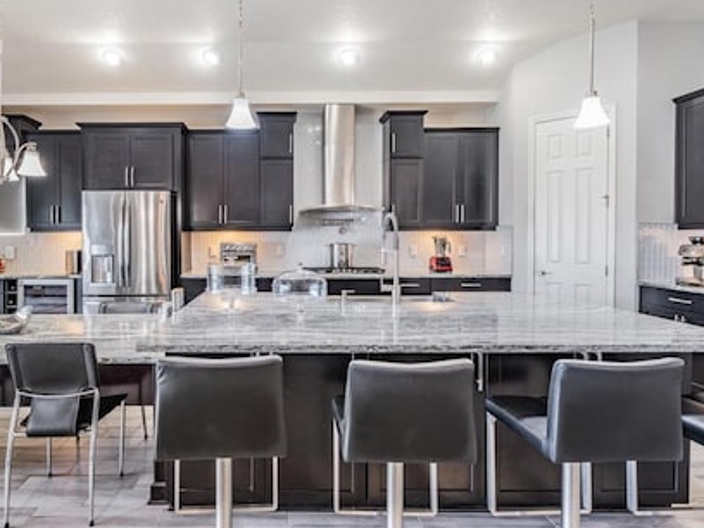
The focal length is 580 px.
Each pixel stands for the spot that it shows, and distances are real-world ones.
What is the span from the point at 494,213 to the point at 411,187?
93 cm

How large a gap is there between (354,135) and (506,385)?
4.25m

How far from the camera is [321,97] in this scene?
6176mm

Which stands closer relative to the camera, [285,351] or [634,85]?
[285,351]

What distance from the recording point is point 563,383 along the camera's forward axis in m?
1.89

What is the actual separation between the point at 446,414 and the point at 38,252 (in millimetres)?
5768

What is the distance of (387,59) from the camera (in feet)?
18.8

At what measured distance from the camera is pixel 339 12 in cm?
476

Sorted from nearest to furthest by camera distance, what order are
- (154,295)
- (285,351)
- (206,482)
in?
(285,351) → (206,482) → (154,295)

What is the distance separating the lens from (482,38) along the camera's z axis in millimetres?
5433

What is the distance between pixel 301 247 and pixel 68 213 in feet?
8.43

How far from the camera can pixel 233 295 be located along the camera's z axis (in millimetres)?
3613

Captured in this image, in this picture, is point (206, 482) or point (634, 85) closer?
point (206, 482)

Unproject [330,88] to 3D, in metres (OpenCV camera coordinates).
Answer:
(-0.25, -1.87, 6.14)

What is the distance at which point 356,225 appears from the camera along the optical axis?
21.3 feet

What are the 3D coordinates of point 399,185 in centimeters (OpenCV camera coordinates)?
(49, -85, 630)

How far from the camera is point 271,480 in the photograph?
8.44 ft

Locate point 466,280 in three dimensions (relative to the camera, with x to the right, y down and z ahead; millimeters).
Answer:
(1152, 165, 6139)

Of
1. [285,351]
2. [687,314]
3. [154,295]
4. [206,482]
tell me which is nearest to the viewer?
[285,351]

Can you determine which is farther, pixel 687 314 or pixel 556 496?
pixel 687 314

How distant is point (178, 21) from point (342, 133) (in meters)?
2.10

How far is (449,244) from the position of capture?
21.6ft

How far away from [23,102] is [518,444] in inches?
233
